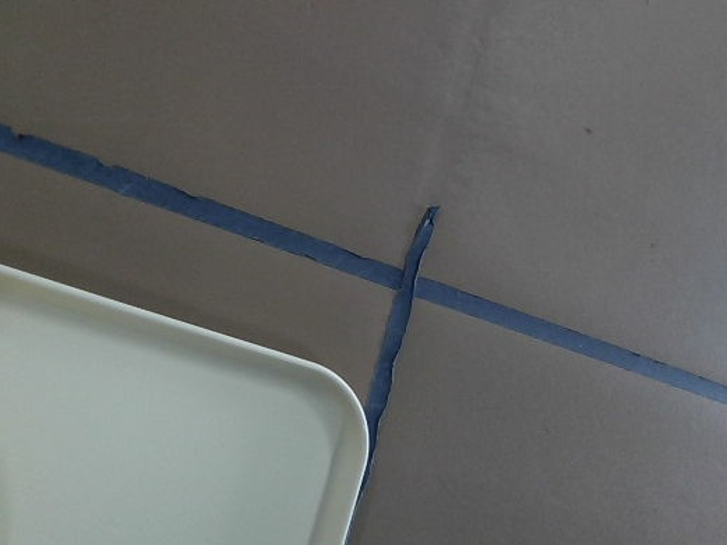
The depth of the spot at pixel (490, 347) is 12.1 inches.
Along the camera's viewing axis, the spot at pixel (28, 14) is 9.8 inches out.
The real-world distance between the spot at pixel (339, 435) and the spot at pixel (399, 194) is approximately 4.4 inches.
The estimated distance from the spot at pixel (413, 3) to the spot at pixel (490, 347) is 6.6 inches.
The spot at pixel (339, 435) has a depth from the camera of 10.6 inches.
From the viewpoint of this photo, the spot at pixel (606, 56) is 13.8 inches away.
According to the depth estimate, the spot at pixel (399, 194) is 11.7 inches from the camera.
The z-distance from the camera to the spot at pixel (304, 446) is 10.5 inches.
